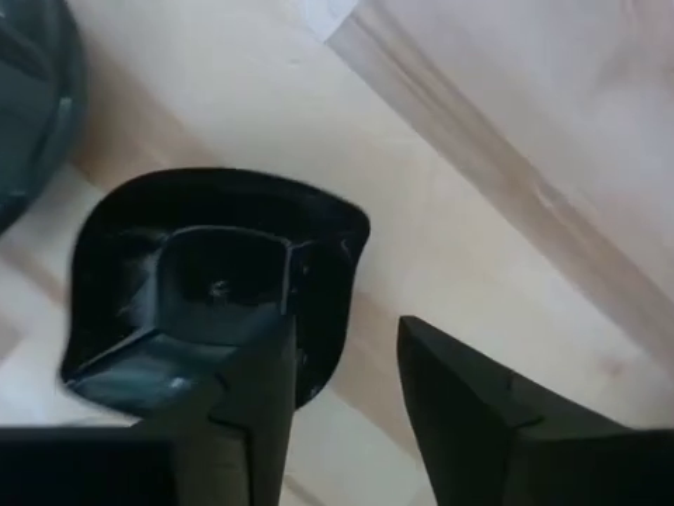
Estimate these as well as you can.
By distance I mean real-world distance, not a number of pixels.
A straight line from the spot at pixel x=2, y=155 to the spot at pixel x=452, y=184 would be 14.6 cm long.
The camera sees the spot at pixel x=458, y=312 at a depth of 17.5 cm.
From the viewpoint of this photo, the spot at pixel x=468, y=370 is 7.8 cm away.
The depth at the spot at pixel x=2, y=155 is 12.8 cm.
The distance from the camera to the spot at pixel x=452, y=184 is 16.7 cm.
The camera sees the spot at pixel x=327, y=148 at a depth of 16.2 cm.
